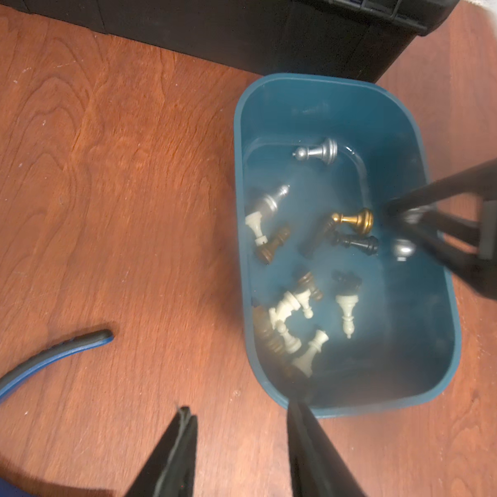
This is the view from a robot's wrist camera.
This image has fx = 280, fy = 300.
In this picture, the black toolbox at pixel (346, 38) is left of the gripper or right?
Horizontally, the black toolbox is offset from the gripper to the right.
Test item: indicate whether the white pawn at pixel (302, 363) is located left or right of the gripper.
Compared with the jaws, the white pawn at pixel (302, 363) is off to the right.
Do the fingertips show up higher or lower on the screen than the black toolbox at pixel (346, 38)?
In the camera image, the fingertips appear lower than the black toolbox at pixel (346, 38).
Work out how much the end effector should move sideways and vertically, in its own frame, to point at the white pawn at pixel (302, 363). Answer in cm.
To center the white pawn at pixel (302, 363) on the tool axis, the gripper moves 4.7 centimeters right and 9.5 centimeters down.
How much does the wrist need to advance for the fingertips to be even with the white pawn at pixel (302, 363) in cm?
The gripper's remaining advance to be level with the white pawn at pixel (302, 363) is 10.7 centimeters.
